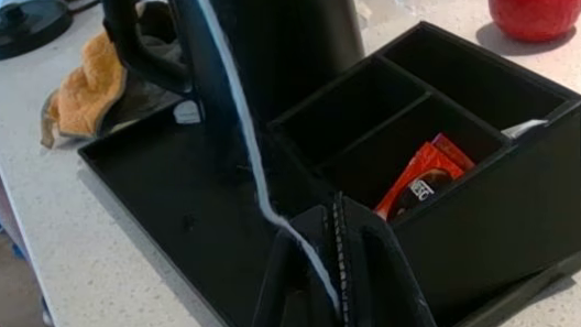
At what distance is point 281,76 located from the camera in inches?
19.32

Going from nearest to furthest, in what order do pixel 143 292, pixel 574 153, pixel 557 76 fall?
pixel 574 153
pixel 143 292
pixel 557 76

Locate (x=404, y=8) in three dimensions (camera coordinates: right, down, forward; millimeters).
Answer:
(113, -151, 734)

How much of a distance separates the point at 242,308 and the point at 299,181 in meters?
0.083

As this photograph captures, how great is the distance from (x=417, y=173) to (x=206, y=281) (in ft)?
0.498

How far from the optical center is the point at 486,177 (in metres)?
0.329

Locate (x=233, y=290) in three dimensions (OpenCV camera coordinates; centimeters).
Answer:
(-3.5, 7.8, 43.7)

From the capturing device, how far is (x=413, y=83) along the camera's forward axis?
0.427 meters

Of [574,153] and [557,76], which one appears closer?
[574,153]

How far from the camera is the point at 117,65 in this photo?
0.693m

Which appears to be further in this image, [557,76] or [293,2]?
[557,76]

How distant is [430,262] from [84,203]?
337 mm

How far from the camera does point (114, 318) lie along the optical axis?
45.1 centimetres

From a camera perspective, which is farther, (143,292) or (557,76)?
(557,76)

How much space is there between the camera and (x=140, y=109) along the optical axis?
67.8 centimetres

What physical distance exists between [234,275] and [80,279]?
122 mm

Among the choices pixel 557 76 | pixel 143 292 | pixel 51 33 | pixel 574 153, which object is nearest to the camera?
pixel 574 153

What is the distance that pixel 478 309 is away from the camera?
35.9 centimetres

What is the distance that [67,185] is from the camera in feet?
1.998

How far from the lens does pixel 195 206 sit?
52.7cm

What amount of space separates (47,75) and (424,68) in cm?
52.0

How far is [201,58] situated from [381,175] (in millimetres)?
167

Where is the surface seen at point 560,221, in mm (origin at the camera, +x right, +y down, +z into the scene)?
(134, 29, 356)
